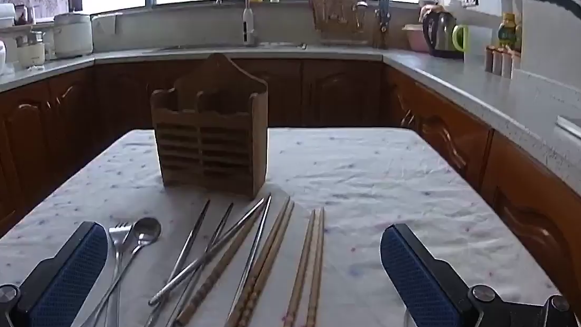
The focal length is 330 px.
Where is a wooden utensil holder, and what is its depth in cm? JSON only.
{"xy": [211, 123], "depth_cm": 39.8}
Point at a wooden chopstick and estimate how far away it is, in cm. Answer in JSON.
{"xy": [320, 238], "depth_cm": 32.2}
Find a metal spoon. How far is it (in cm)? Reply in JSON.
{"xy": [146, 228], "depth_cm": 34.0}
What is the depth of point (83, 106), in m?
1.46
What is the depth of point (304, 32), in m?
1.78
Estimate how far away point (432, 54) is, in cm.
129.7
